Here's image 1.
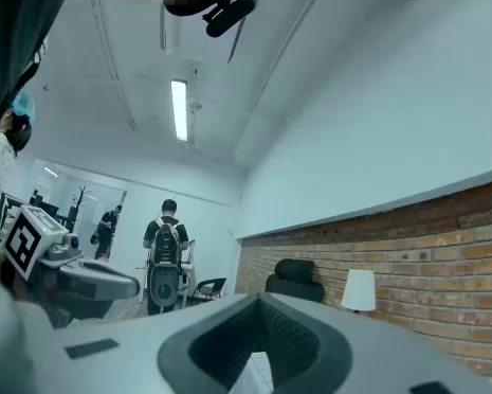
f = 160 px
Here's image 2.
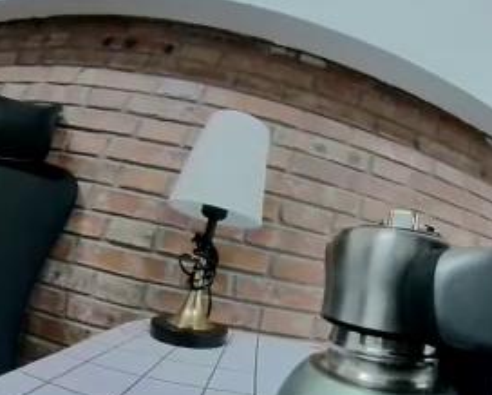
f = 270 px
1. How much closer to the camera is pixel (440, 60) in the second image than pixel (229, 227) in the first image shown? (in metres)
2.86 m
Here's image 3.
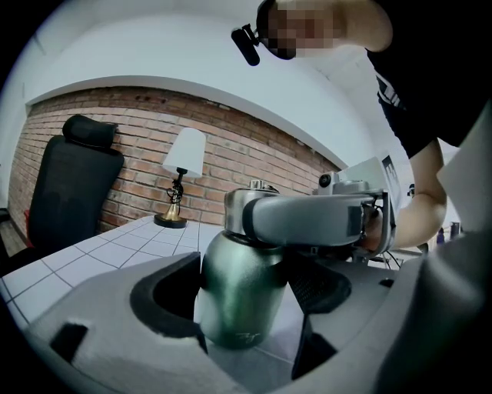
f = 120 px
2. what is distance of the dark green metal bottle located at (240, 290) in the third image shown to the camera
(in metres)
0.08 m
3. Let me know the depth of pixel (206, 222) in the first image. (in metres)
3.32 m
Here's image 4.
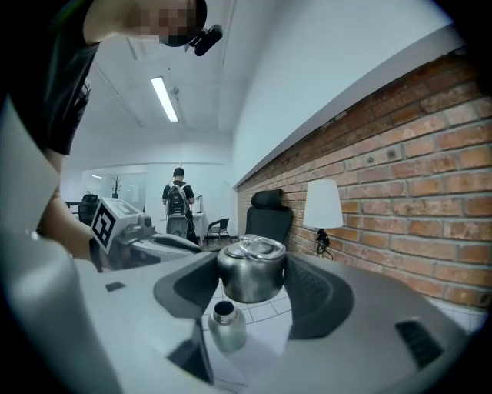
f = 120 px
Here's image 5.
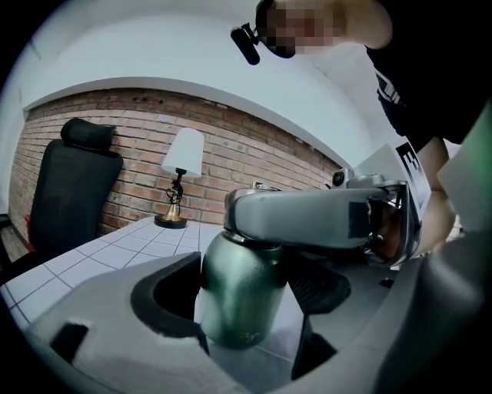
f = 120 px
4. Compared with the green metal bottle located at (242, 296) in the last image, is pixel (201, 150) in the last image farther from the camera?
yes
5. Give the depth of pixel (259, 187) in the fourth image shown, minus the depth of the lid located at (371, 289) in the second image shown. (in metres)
1.45 m
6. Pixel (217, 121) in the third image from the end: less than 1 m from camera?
yes
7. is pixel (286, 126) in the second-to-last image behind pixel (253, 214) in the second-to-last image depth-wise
no
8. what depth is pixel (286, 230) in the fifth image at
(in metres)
0.05 m
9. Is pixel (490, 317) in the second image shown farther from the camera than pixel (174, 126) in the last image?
no
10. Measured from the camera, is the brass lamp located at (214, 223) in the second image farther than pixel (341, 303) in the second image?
yes
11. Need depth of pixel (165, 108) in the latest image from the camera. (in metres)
0.50 m
